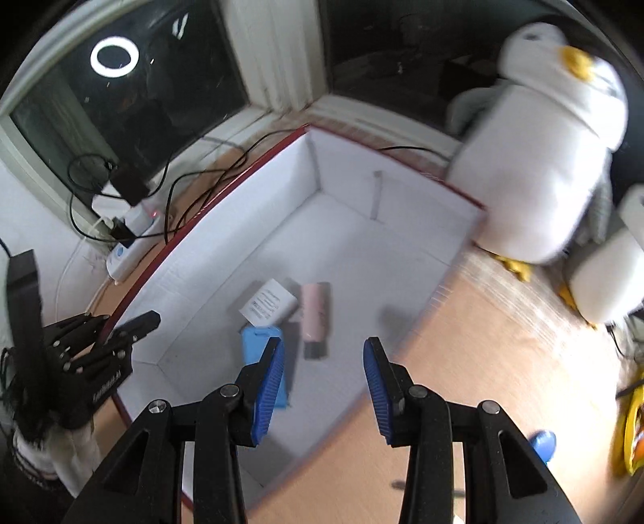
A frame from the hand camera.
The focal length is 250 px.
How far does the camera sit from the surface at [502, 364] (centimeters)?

19.8 centimeters.

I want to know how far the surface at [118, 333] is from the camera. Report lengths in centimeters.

15.3 centimeters.

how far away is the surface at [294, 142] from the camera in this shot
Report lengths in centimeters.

21.6 centimeters.

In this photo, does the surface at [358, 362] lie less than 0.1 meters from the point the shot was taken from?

No.

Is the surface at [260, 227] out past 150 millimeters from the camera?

Yes.

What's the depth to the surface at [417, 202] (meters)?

0.204 meters.

